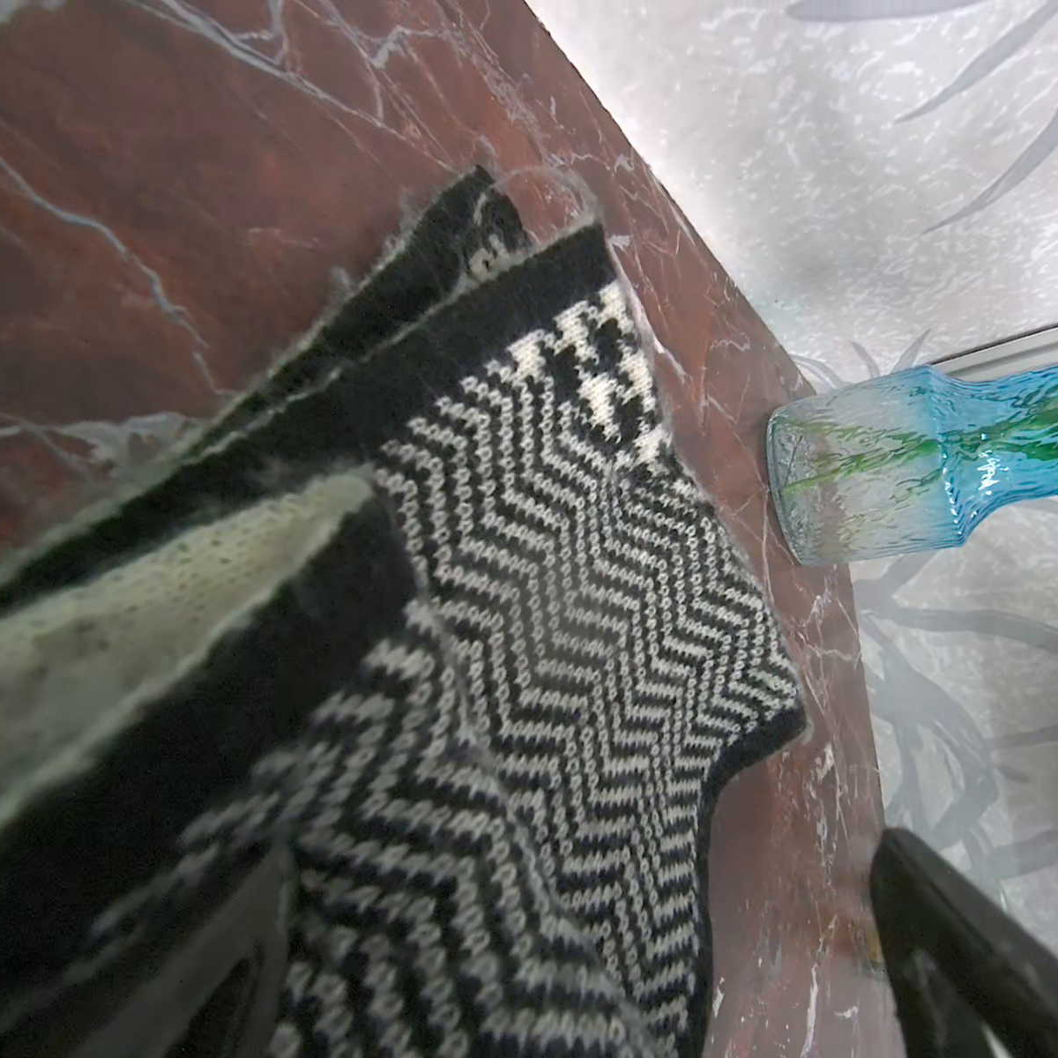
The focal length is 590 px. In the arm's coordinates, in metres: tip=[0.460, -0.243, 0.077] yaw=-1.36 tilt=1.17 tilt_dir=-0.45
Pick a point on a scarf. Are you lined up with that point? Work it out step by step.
Scarf: at (562, 642)
Spot straight below the gripper: (341, 834)
Gap right in the picture ≈ 0.051 m
Gap up in the picture ≈ 0.044 m
Picture right, in the arm's axes = (cos(yaw), sin(yaw)) = (cos(-1.36), sin(-1.36)) = (0.209, -0.978)
Picture up, in the arm's axes = (-sin(yaw), cos(yaw)) = (0.978, 0.209)
Move = gap right × picture right + gap up × picture up = 0.051 × (0.209, -0.978) + 0.044 × (0.978, 0.209) = (0.054, -0.041) m
New position = tip + move = (0.460, -0.243) + (0.054, -0.041) = (0.514, -0.284) m
Length of the move = √(0.054² + (-0.041)²) = 0.068 m
Lined up (within 0.02 m)? 0.068 ≥ 0.02, so no
